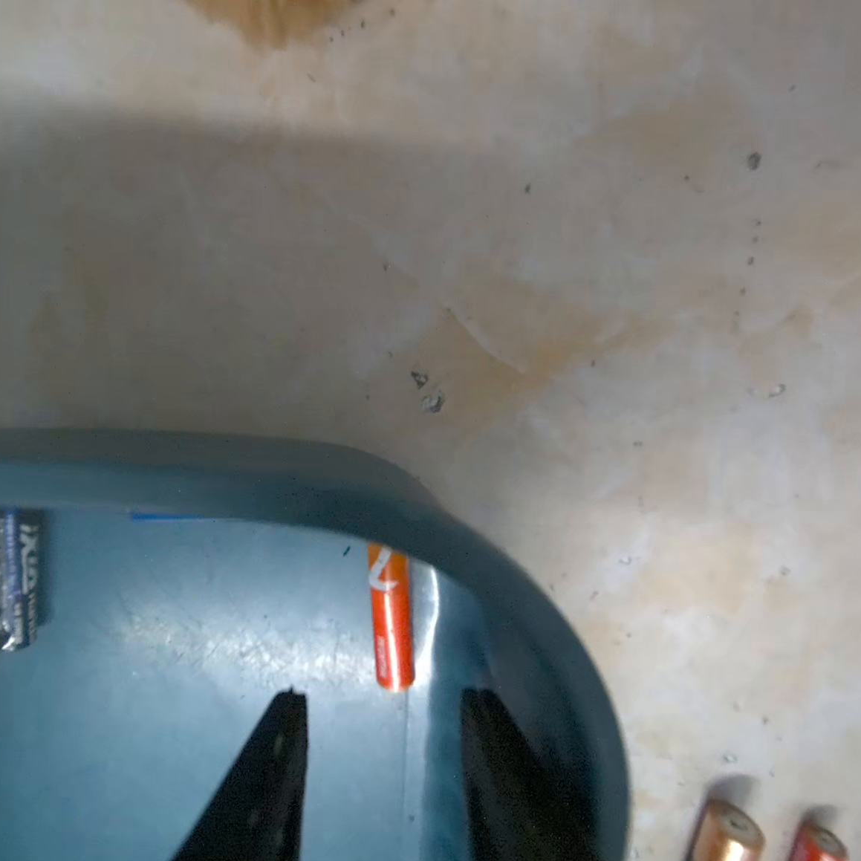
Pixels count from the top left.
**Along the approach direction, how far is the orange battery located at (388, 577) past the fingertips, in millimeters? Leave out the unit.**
33

